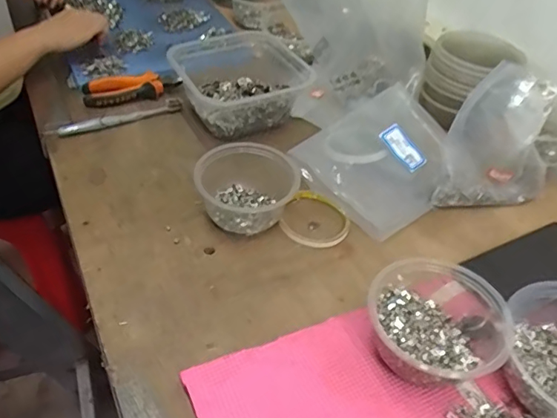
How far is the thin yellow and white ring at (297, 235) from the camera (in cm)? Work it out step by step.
Edges: (288, 202), (348, 234)
Physical size across the line of sight ~ 8.0 cm
Apparent size = sqrt((348 - 288)**2 + (234 - 202)**2) = 68 px
Focal length ~ 500 px
Distance = focal length * physical size / apparent size = 500 * 8.0 / 68 = 58.8 cm
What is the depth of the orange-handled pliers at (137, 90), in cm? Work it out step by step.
Edges: (82, 96), (182, 81)
Physical size across the line of sight ~ 15.4 cm
Apparent size = sqrt((182 - 82)**2 + (96 - 81)**2) = 101 px
Distance = focal length * physical size / apparent size = 500 * 15.4 / 101 = 76.2 cm
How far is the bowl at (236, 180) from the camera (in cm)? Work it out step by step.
Edges: (193, 180), (301, 180)
Physical size across the line of sight ~ 12.6 cm
Apparent size = 301 - 193 = 108 px
Distance = focal length * physical size / apparent size = 500 * 12.6 / 108 = 58.3 cm
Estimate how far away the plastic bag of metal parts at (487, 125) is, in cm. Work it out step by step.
Edges: (503, 60), (502, 205)
Physical size across the line of sight ~ 16.6 cm
Apparent size = sqrt((503 - 502)**2 + (205 - 60)**2) = 145 px
Distance = focal length * physical size / apparent size = 500 * 16.6 / 145 = 57.2 cm
